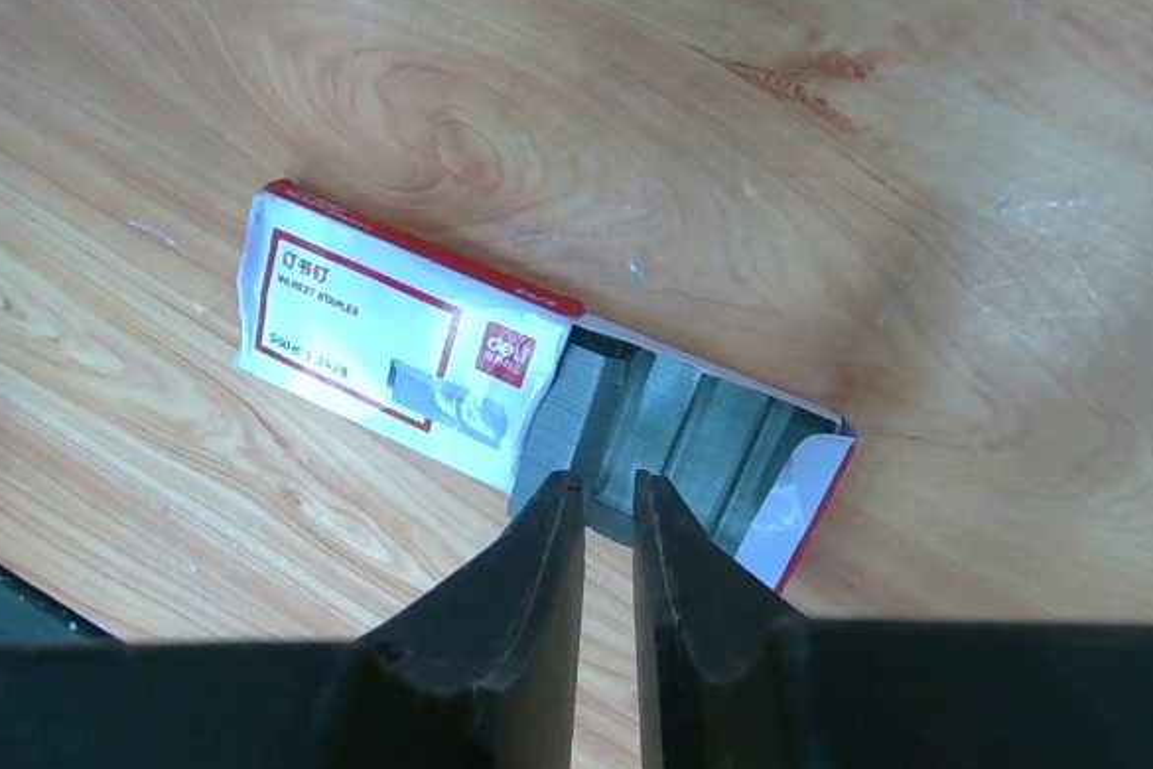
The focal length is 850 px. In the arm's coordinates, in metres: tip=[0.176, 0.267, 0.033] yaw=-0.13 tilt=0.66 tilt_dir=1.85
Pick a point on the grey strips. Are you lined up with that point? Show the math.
Grey strips: pixel (667, 428)
Where the gripper would land, going straight down: (610, 454)
Gap right in the picture: about 0.013 m
Gap up in the picture: about 0.009 m
Picture right, in the arm's axes = (cos(yaw), sin(yaw)) = (cos(-0.13), sin(-0.13)) = (0.992, -0.130)
Picture up, in the arm's axes = (-sin(yaw), cos(yaw)) = (0.130, 0.992)
Move = gap right * picture right + gap up * picture up = 0.013 * (0.992, -0.130) + 0.009 * (0.130, 0.992) = (0.014, 0.007) m
Target = tip + move = (0.176, 0.267) + (0.014, 0.007) = (0.190, 0.274) m
Length of the move = sqrt(0.014^2 + 0.007^2) = 0.016 m
Lined up (within 0.02 m)? 0.016 < 0.02, so yes
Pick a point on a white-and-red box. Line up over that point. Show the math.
White-and-red box: pixel (393, 340)
Where the gripper would land, going straight down: (610, 454)
Gap right in the picture: about -0.038 m
Gap up in the picture: about 0.024 m
Picture right, in the arm's axes = (cos(yaw), sin(yaw)) = (cos(-0.13), sin(-0.13)) = (0.992, -0.130)
Picture up, in the arm's axes = (-sin(yaw), cos(yaw)) = (0.130, 0.992)
Move = gap right * picture right + gap up * picture up = -0.038 * (0.992, -0.130) + 0.024 * (0.130, 0.992) = (-0.035, 0.029) m
Target = tip + move = (0.176, 0.267) + (-0.035, 0.029) = (0.141, 0.296) m
Length of the move = sqrt((-0.035)^2 + 0.029^2) = 0.045 m
Already lined up (within 0.02 m)? 0.045 >= 0.02, so no
